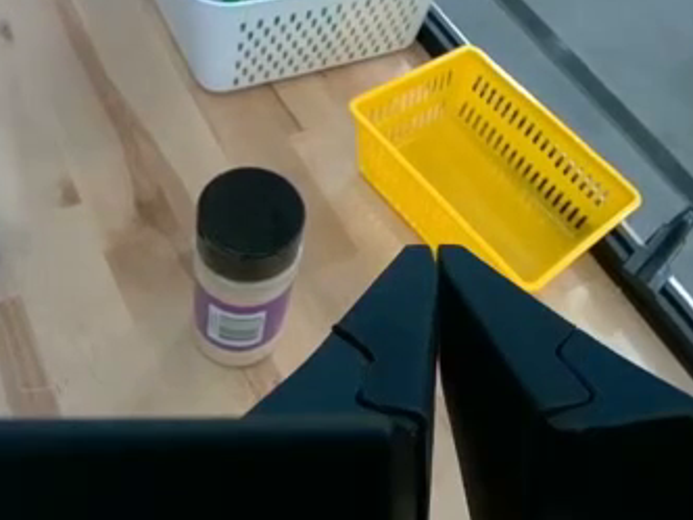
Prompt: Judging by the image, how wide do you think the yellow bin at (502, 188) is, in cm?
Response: 11.3 centimeters

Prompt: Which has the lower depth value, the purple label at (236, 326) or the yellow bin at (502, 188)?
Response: the purple label

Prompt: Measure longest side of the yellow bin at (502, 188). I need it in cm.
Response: 16.2 centimeters

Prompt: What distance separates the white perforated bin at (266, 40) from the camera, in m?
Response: 0.425 meters

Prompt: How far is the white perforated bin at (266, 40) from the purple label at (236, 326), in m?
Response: 0.187 meters

